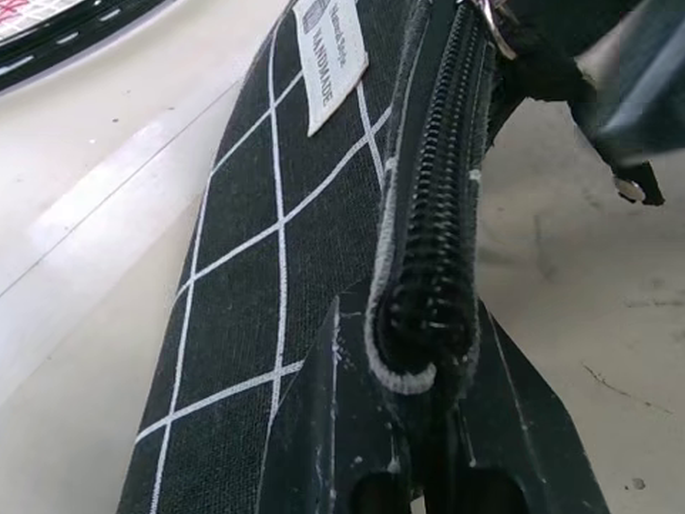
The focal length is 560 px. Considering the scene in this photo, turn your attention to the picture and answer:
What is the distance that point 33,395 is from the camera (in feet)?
0.532

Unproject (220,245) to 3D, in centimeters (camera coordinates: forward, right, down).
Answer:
(16.5, -3.6, -0.3)

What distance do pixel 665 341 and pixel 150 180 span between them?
0.617 ft

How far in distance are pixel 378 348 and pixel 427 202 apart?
1.9 cm

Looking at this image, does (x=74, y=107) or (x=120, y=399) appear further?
(x=74, y=107)

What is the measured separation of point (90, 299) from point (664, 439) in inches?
6.65

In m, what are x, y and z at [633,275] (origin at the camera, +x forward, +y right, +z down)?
(0.150, 0.079, 0.005)

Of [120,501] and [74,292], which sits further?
[74,292]

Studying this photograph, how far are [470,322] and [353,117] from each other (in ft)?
0.256

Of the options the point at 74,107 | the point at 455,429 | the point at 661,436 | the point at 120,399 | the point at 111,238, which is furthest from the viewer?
the point at 74,107

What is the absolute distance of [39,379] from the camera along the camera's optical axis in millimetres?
166

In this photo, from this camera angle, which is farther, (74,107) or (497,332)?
(74,107)

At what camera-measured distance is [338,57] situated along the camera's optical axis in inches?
5.70

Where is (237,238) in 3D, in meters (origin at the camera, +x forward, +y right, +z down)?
(0.159, -0.030, -0.005)

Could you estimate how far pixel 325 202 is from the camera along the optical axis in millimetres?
128

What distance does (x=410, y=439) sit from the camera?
63mm

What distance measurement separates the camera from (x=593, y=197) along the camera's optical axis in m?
0.170

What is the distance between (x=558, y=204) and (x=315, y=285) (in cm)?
9.2

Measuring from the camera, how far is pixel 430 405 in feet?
0.204

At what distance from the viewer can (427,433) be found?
6.3cm

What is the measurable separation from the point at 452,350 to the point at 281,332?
6.4cm

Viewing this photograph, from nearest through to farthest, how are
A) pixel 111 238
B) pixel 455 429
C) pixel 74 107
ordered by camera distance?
pixel 455 429, pixel 111 238, pixel 74 107

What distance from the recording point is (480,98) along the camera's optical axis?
7.9 centimetres
